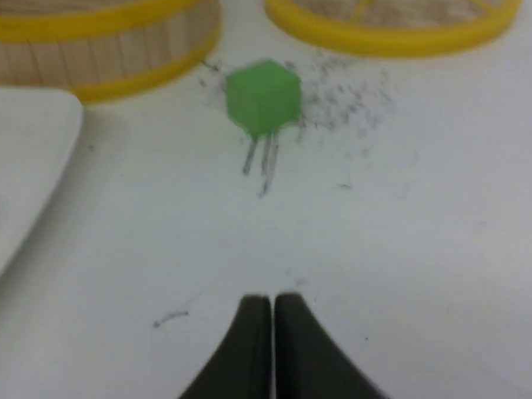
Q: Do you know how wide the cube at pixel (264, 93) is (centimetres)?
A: Best guess: 4.9 centimetres.
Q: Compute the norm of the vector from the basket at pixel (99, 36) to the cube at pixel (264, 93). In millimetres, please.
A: Around 113 millimetres.
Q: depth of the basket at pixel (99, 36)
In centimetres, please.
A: 33.7 centimetres, roughly.
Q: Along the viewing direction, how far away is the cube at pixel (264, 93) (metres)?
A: That's 0.313 metres.
